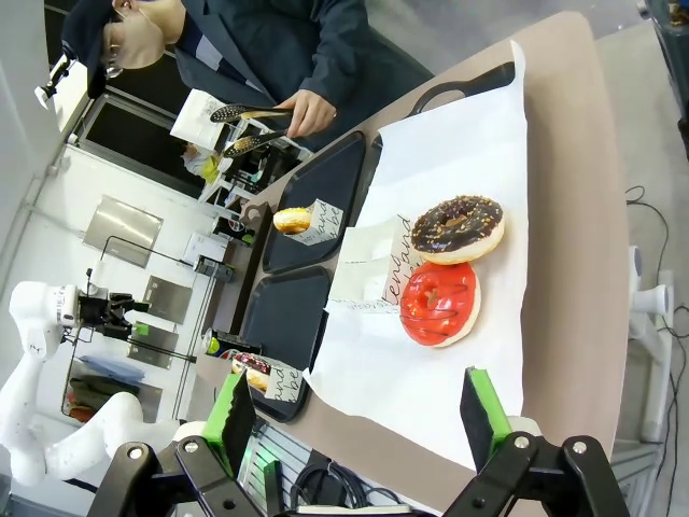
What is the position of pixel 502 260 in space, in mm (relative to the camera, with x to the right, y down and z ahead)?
(145, -6, 340)

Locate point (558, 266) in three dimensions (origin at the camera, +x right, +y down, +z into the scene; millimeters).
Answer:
(188, 0, 310)

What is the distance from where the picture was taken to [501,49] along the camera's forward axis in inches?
18.01

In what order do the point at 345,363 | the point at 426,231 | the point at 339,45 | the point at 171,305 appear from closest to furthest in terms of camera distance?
the point at 426,231, the point at 345,363, the point at 339,45, the point at 171,305

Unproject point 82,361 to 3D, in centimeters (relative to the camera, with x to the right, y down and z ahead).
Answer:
(-283.8, 102.6, 344.9)

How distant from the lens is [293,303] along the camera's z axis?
0.708m

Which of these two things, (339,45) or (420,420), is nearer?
(420,420)

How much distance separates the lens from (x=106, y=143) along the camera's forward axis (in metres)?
3.583

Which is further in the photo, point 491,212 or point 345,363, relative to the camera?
point 345,363

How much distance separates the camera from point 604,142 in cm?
30.0

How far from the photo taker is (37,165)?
9.469 ft

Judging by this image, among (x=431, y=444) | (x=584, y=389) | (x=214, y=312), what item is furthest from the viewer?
(x=214, y=312)

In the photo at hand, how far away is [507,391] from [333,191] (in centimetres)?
54.0

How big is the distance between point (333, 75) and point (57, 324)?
30.64 inches

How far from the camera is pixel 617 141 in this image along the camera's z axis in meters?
0.290

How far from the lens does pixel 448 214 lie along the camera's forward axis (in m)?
0.377

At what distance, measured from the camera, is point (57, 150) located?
3195 mm

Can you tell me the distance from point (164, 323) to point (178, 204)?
1.361 meters

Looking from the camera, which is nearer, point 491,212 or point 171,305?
point 491,212

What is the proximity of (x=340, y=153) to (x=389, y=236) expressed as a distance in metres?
0.382

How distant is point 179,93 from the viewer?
395.1cm

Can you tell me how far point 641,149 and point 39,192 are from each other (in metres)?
4.813

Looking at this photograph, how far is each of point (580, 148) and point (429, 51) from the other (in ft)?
7.009
